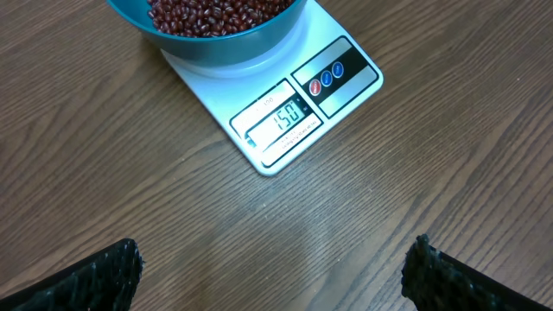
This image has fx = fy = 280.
Tell me the horizontal and vertical moves to align the end effector with the white scale at [277, 98]. Reply in plain English. -> Aiming the tool tip at the white scale at [277, 98] without moving forward requires 0.1cm right and 0.7cm up.
What's the sideways correction so the jaws line up with the display at [289, 115]? Reply in plain English. -> Centering the tool tip on the display at [289, 115] calls for a sideways translation of 1.1cm right.
How much distance separates the camera from the blue bowl at [221, 51]? Reply in plain English. -> From the viewpoint of this photo, the blue bowl at [221, 51] is 19.7cm away.
